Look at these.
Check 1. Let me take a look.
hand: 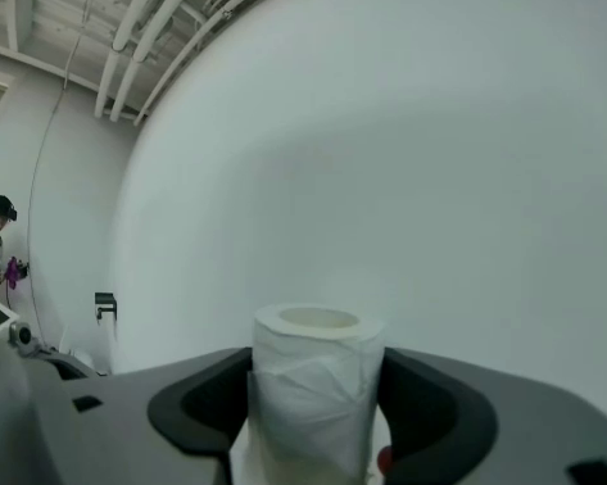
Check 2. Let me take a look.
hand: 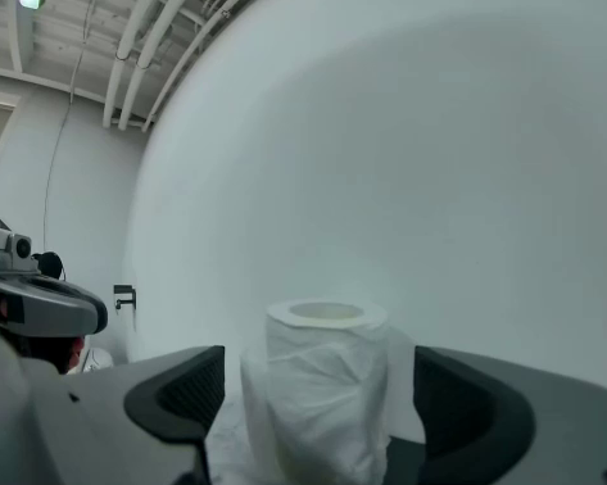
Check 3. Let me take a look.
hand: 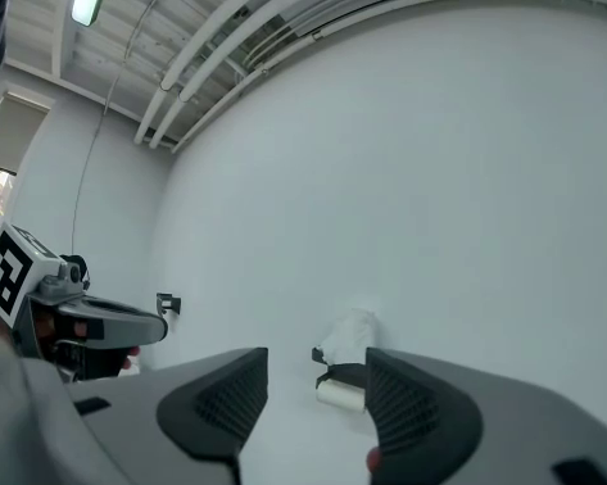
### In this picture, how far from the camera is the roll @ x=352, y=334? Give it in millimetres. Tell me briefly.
It's about 350 millimeters away.

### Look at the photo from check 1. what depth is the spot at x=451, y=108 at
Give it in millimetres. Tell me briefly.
I'd say 112 millimeters.

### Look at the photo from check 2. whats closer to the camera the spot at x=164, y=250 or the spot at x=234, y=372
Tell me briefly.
The nearer one is the spot at x=234, y=372.

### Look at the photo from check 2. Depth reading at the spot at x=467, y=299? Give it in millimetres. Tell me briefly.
About 87 millimeters.

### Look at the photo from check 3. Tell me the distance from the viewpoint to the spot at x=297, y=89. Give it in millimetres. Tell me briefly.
Maybe 821 millimeters.

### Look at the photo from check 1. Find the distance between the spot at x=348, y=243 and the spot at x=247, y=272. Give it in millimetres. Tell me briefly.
The distance is about 110 millimeters.

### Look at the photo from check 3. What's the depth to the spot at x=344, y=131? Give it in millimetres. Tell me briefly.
575 millimeters from the camera.

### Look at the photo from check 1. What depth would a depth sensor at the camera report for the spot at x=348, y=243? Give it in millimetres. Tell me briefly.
141 millimeters from the camera.

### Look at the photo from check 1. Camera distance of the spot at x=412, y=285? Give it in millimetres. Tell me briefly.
Its depth is about 110 millimeters.

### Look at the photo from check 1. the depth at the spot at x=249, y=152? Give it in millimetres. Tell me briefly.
Around 234 millimeters.

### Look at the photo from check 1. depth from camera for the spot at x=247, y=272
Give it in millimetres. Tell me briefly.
The depth is 194 millimeters.

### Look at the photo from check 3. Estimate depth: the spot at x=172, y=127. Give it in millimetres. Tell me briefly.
It's 1829 millimeters away.

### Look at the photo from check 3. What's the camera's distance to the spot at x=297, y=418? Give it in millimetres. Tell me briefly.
It's about 421 millimeters away.

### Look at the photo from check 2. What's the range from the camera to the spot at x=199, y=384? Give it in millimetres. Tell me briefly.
The spot at x=199, y=384 sits about 55 millimeters away.

